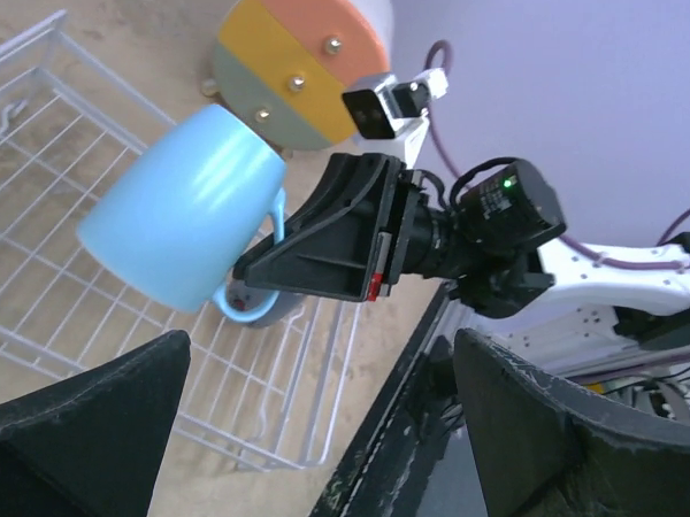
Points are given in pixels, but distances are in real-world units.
How far is point column 240, row 112 located from point column 530, row 379? A rough figure will do.
Answer: The distance is about 0.65 meters.
What's the range from the camera to point column 85, row 382? A rough figure will do.
Answer: Looks like 0.10 meters.
How much more distant from the viewpoint is point column 676, row 75 than point column 391, row 180? A rough figure will do.
Answer: Depth difference is 0.38 meters.
From the camera, how far is point column 404, row 308? A rough figure will do.
Answer: 0.82 meters from the camera.
Point column 240, row 112 or point column 530, row 379: which one is nearer the camera?
Answer: I'd say point column 530, row 379.
Would you say point column 406, row 399 lies more than 0.5 meters from where the camera is?
Answer: yes
In three-dimensional space, how far apart are point column 85, row 382 and point column 406, row 399? A rough figure will do.
Answer: Straight line: 0.68 meters.
